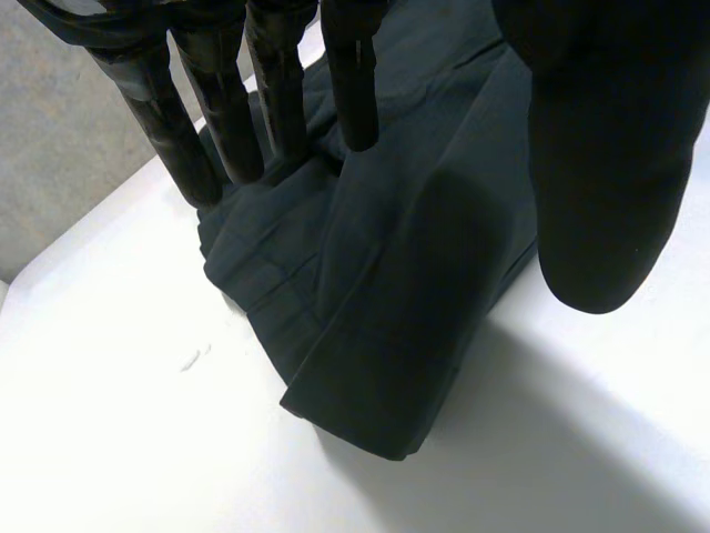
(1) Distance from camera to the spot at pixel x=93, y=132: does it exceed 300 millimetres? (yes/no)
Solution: Yes
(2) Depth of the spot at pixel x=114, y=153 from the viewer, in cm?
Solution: 71 centimetres
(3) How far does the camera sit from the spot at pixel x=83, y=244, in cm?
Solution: 62 centimetres
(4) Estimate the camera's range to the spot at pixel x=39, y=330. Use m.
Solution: 0.50 metres
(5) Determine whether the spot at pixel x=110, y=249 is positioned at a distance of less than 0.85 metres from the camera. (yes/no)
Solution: Yes
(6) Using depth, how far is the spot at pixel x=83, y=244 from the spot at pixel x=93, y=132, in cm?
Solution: 19 centimetres
